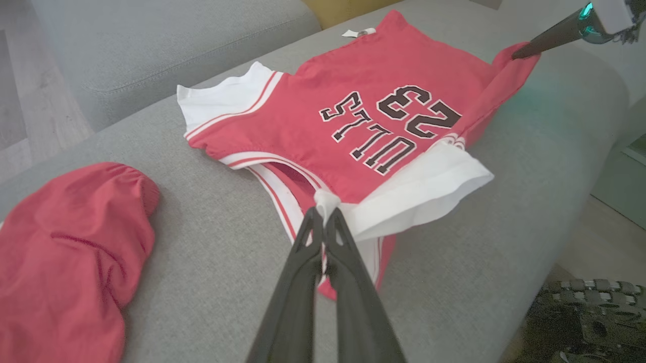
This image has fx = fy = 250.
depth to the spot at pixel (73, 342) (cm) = 16.2
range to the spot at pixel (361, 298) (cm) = 6.4
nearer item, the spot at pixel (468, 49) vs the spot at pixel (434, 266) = spot at pixel (434, 266)
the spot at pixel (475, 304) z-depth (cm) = 21.7
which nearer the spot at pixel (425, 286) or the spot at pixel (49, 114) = spot at pixel (425, 286)
